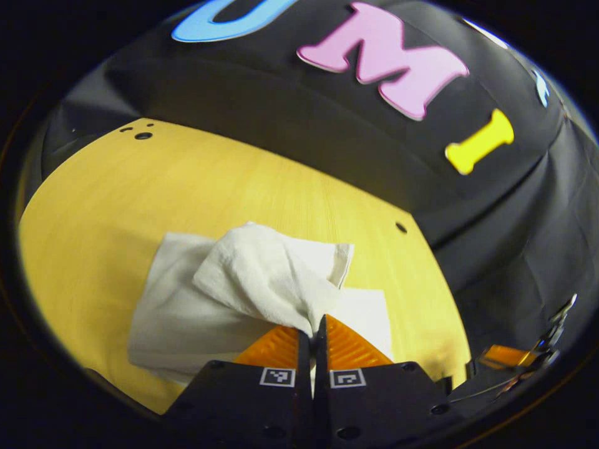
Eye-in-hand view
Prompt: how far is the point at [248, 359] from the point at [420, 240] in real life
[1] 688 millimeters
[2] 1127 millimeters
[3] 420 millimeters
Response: 1

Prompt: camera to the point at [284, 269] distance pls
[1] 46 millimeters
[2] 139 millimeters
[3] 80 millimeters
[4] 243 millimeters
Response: 2

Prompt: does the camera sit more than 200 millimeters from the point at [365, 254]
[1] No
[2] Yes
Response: 2

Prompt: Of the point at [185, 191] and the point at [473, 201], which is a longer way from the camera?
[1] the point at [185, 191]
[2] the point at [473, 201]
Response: 2

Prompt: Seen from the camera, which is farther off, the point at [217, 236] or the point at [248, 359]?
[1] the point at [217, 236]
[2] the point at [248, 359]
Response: 1

